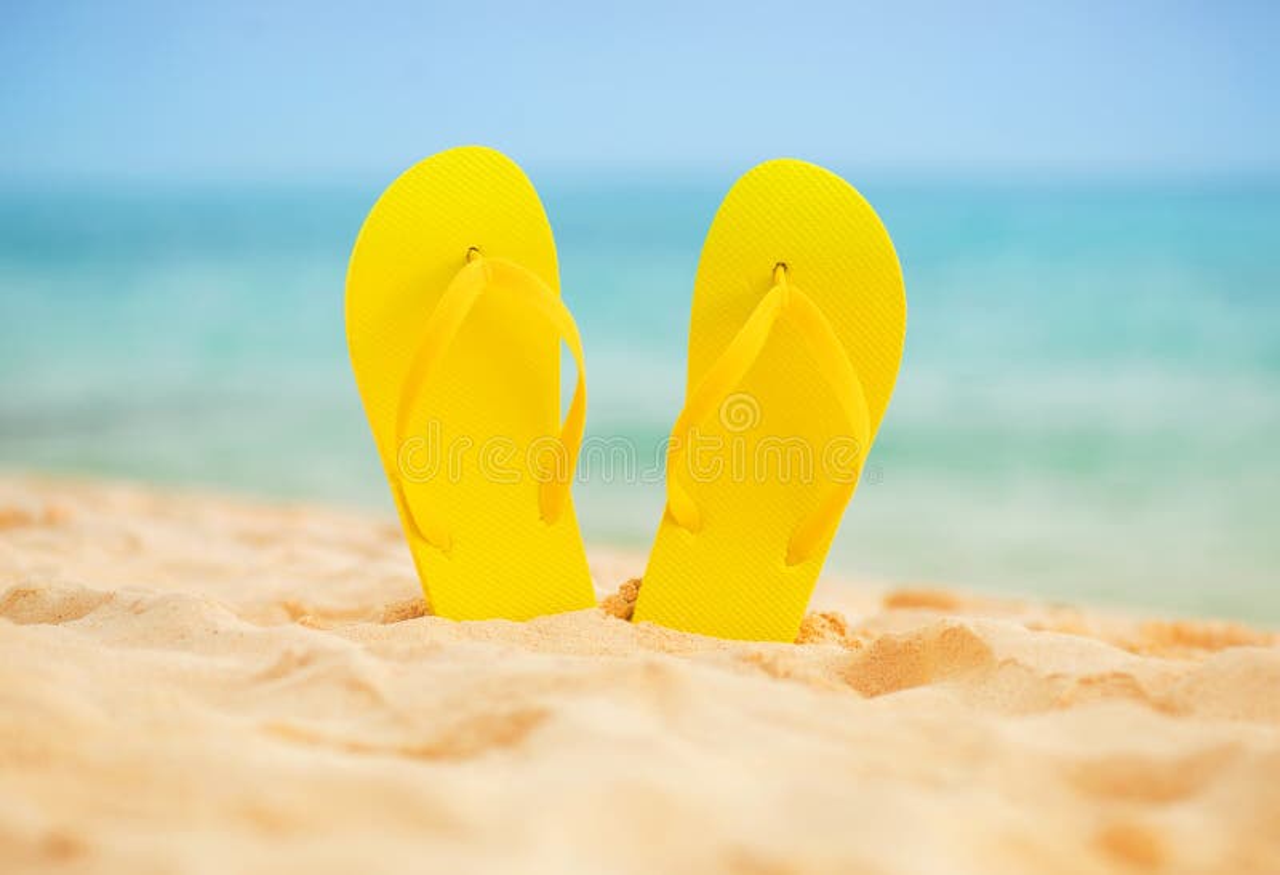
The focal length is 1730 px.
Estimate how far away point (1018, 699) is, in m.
0.612
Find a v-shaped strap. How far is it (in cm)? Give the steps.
Pixel: (738, 370)
Edge pixels: (783, 264), (789, 562)
Size in the image = √((789 - 783)² + (562 - 264)²) = 298 px
Real size ≈ 12.9 cm
Distance from the camera = focal length · real size / size in the image = 1730 · 12.9 / 298 = 74.9 cm
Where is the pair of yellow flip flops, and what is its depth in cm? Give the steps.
Pixel: (727, 440)
Edge pixels: (357, 373), (885, 407)
Size in the image = √((885 - 357)² + (407 - 373)²) = 529 px
Real size ≈ 23.8 cm
Distance from the camera = focal length · real size / size in the image = 1730 · 23.8 / 529 = 77.8 cm
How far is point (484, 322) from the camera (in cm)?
79.4
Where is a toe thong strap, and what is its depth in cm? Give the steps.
Pixel: (439, 346)
Edge pixels: (448, 547), (503, 259)
Size in the image = √((503 - 448)² + (547 - 259)²) = 293 px
Real size ≈ 12.9 cm
Distance from the camera = focal length · real size / size in the image = 1730 · 12.9 / 293 = 76.2 cm
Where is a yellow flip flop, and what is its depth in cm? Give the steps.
Pixel: (775, 400)
Edge pixels: (722, 635), (823, 170)
Size in the image = √((823 - 722)² + (635 - 170)²) = 476 px
Real size ≈ 21.5 cm
Distance from the camera = focal length · real size / size in the image = 1730 · 21.5 / 476 = 78.1 cm
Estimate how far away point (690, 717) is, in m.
0.569
